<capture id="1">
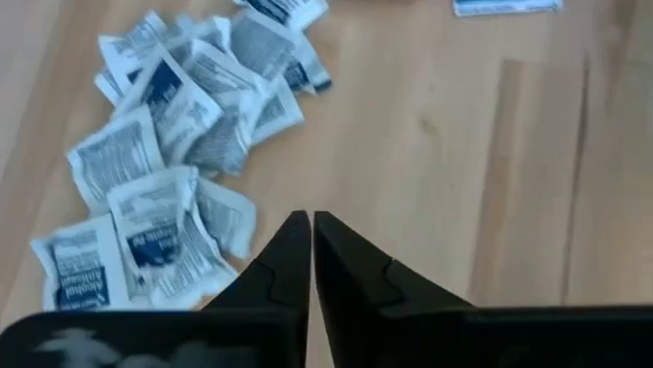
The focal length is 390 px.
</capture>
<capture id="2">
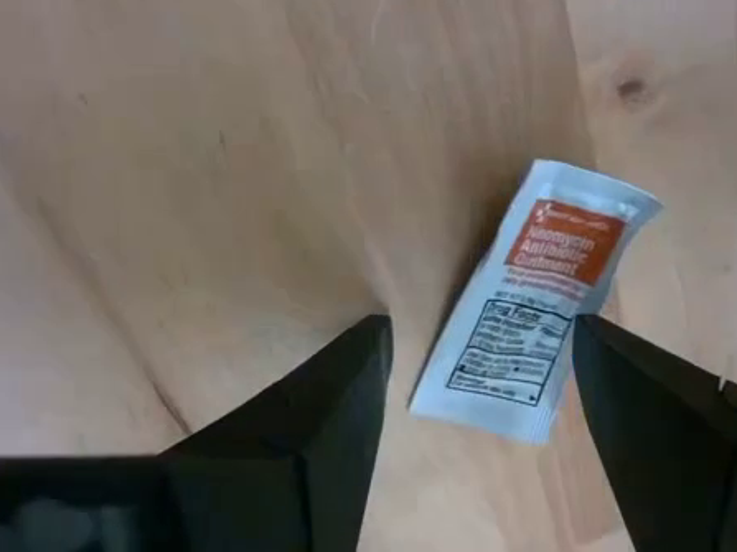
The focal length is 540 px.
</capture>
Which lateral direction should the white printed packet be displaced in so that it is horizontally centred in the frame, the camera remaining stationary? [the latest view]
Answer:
Left.
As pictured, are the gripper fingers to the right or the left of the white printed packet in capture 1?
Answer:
Right.
